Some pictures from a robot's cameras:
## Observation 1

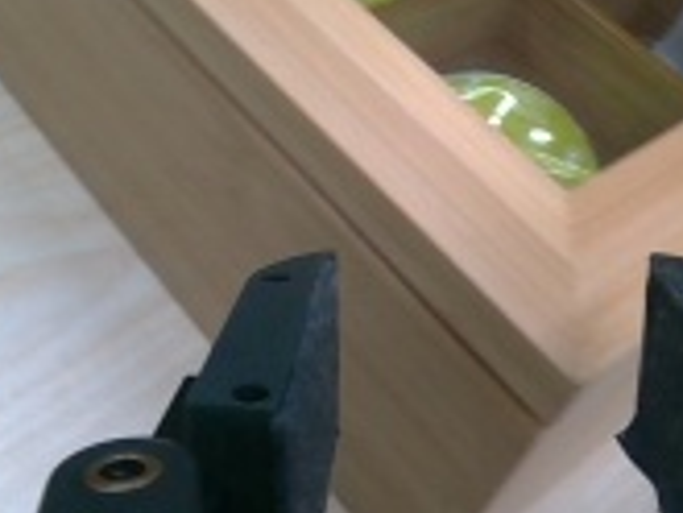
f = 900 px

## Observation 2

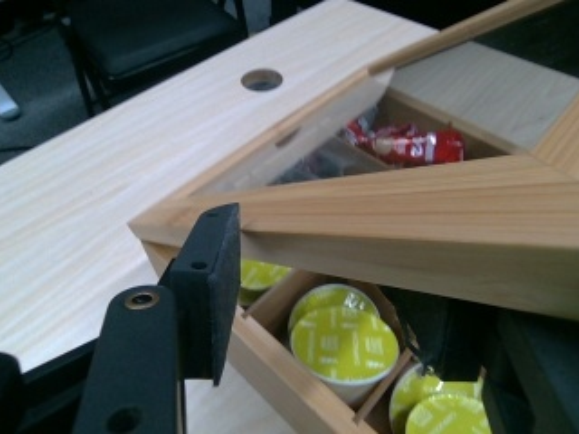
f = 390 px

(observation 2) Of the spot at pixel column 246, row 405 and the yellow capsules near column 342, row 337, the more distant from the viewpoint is the spot at pixel column 246, row 405.
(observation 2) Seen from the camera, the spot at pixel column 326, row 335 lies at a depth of 20 centimeters.
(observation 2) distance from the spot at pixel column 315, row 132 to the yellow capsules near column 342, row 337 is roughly 15 centimeters
